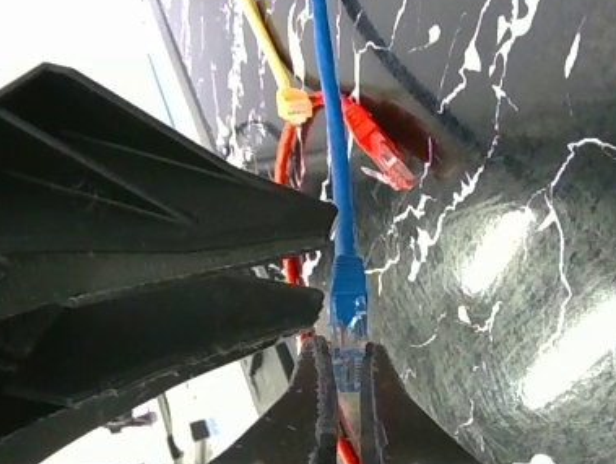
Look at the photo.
**Question:** What's the z-distance of the spot at pixel column 451, row 153 from the camera?
**Answer:** About 0.200m

**Question:** Give me the range from the camera to the spot at pixel column 553, row 425.
**Answer:** About 0.176m

**Question:** The spot at pixel column 221, row 35 is it farther from camera than the spot at pixel column 293, row 445?
**Answer:** Yep

**Question:** Which one's nearer, the spot at pixel column 145, row 331 or the spot at pixel column 296, row 72?
**Answer:** The spot at pixel column 145, row 331

**Question:** distance from the spot at pixel column 553, row 425 to the spot at pixel column 145, row 331?
**Answer:** About 0.117m

**Question:** Need depth of the spot at pixel column 447, row 36 from the camera.
**Answer:** About 0.190m

**Question:** How far apart are the spot at pixel column 221, row 35 and the spot at pixel column 293, row 445 in real space, point to point?
**Answer:** About 0.378m

